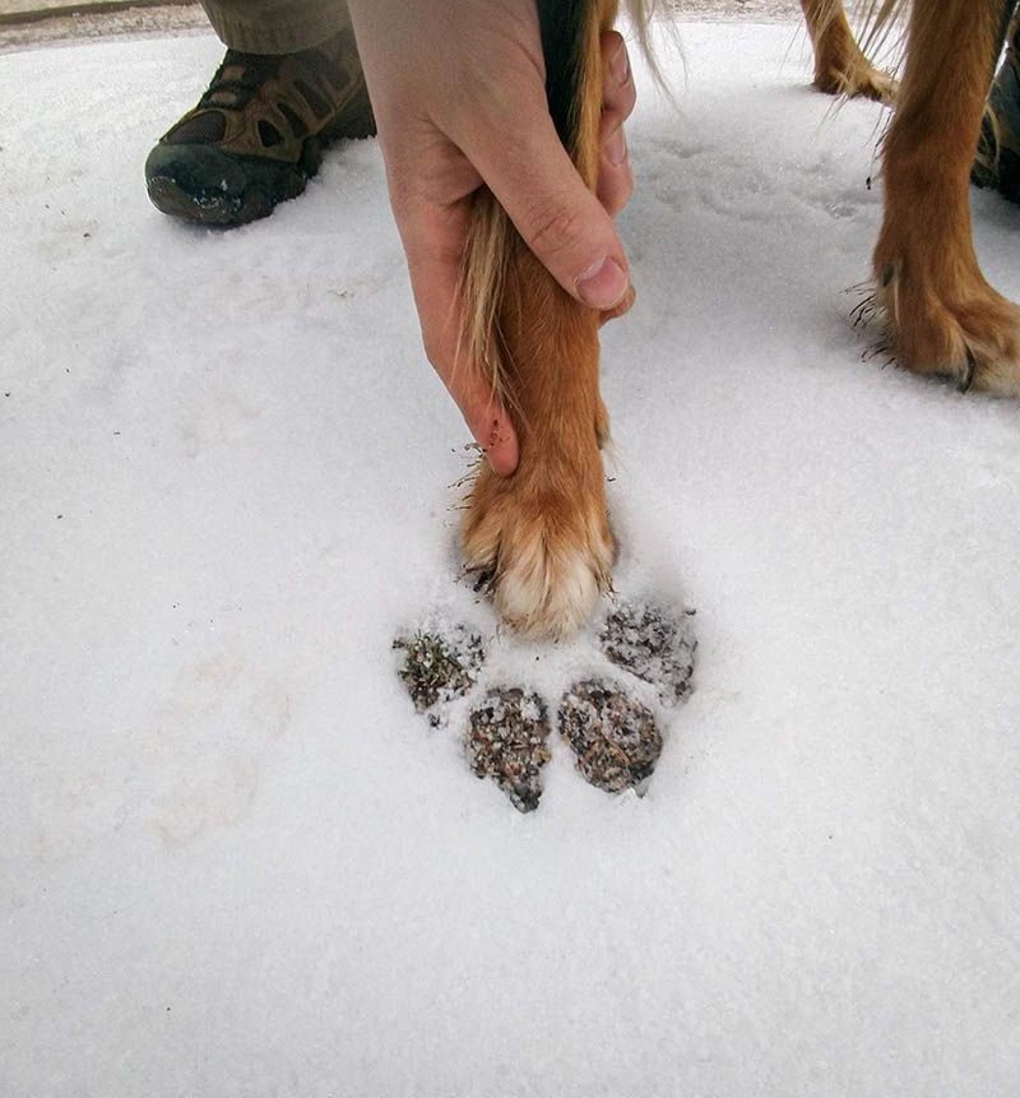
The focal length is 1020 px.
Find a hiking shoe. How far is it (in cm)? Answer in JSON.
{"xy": [258, 133], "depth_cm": 77.7}
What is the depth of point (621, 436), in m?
0.561
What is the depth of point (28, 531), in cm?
54.0
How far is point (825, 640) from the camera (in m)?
0.476
